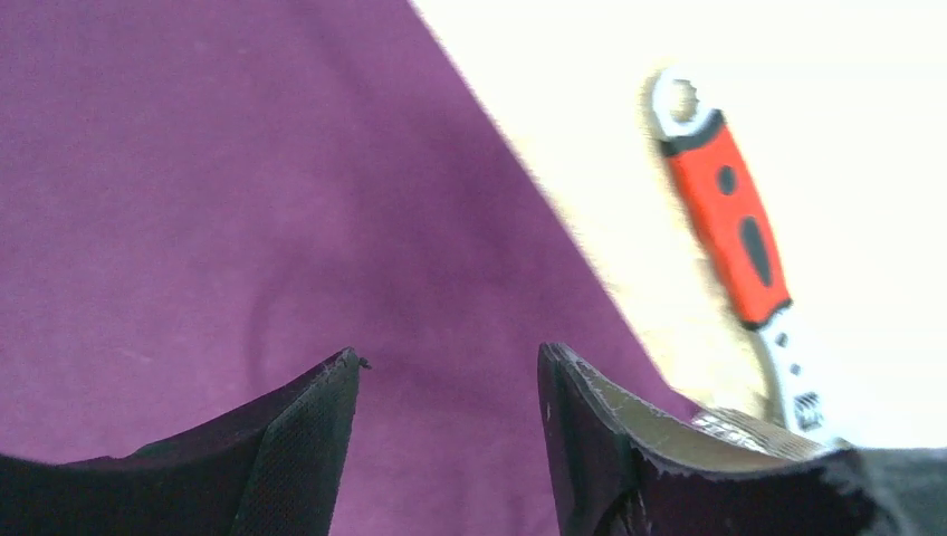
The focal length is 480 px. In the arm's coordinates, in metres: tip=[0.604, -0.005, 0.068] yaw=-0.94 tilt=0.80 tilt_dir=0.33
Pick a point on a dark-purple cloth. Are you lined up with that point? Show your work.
Dark-purple cloth: pixel (274, 207)
Spot straight below the gripper: (424, 321)
Gap right in the picture ≈ -0.056 m
Gap up in the picture ≈ 0.046 m
Picture right, in the arm's axes = (cos(yaw), sin(yaw)) = (cos(-0.94), sin(-0.94)) = (0.590, -0.808)
Picture up, in the arm's axes = (-sin(yaw), cos(yaw)) = (0.808, 0.590)
Move = gap right · picture right + gap up · picture up = -0.056 · (0.590, -0.808) + 0.046 · (0.808, 0.590) = (0.004, 0.072) m
Target = tip + move = (0.604, -0.005) + (0.004, 0.072) = (0.608, 0.067) m
Length of the move = √(0.004² + 0.072²) = 0.072 m
Lined up (within 0.02 m)? 0.072 ≥ 0.02, so no
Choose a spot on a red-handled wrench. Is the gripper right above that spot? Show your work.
Red-handled wrench: pixel (698, 145)
Spot straight below the gripper: (424, 321)
Gap right in the picture ≈ 0.120 m
Gap up in the picture ≈ 0.077 m
Picture right, in the arm's axes = (cos(yaw), sin(yaw)) = (cos(-0.94), sin(-0.94)) = (0.590, -0.808)
Picture up, in the arm's axes = (-sin(yaw), cos(yaw)) = (0.808, 0.590)
Move = gap right · picture right + gap up · picture up = 0.120 · (0.590, -0.808) + 0.077 · (0.808, 0.590) = (0.133, -0.052) m
Target = tip + move = (0.604, -0.005) + (0.133, -0.052) = (0.737, -0.057) m
Length of the move = √(0.133² + (-0.052)²) = 0.143 m
Lined up (within 0.02 m)? 0.143 ≥ 0.02, so no
